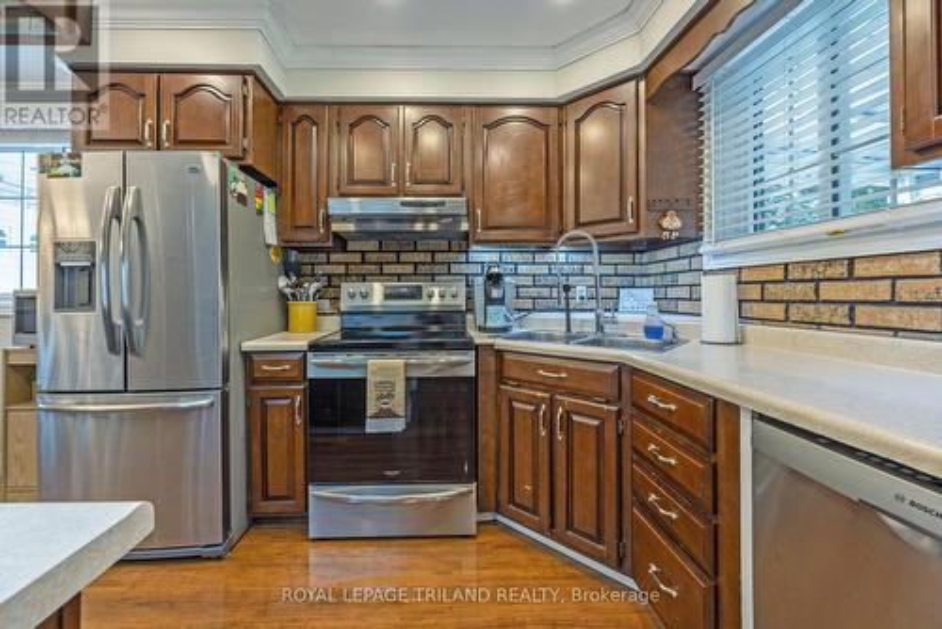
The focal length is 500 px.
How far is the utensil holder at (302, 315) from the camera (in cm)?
282.4
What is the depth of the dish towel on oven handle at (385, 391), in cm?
227.5
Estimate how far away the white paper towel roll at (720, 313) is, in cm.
194.6
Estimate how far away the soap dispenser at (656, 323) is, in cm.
230.1
